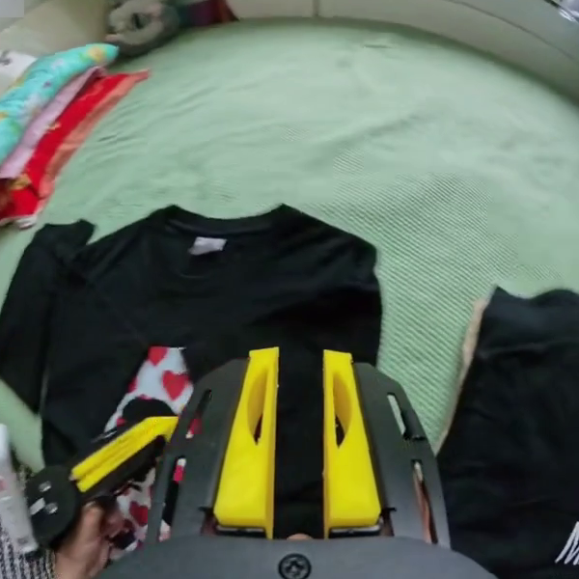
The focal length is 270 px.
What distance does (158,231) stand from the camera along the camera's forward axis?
346 mm

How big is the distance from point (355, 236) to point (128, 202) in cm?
35.6

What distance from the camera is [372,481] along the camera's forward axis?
0.056 m

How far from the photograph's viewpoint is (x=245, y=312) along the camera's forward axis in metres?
0.294

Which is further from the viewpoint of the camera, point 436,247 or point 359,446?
point 436,247

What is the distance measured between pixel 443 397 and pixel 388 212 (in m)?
0.224

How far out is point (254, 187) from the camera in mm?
364

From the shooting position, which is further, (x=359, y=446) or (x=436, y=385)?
(x=436, y=385)

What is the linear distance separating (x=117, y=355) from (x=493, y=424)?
39.5 centimetres

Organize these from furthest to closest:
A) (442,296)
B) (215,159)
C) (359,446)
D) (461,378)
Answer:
(215,159) > (442,296) > (461,378) > (359,446)

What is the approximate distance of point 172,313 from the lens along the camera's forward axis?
1.002 ft

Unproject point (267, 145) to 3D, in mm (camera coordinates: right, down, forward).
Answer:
(-35, -227, 403)

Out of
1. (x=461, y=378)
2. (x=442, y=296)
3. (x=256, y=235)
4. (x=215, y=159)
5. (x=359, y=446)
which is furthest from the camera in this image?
(x=215, y=159)

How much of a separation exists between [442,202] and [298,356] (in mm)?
277

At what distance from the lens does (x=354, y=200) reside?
33.5 cm

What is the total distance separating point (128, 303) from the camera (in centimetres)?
31.6

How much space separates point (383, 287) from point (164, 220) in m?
0.291

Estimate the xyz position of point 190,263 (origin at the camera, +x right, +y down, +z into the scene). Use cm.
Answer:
(-12.0, -3.5, 32.5)

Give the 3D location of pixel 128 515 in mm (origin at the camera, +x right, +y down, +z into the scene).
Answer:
(-209, 259, 217)

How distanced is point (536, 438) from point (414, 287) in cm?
19.2

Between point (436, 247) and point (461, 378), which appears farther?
point (436, 247)

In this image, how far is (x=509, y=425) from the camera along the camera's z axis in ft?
0.445

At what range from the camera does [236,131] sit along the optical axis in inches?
17.03
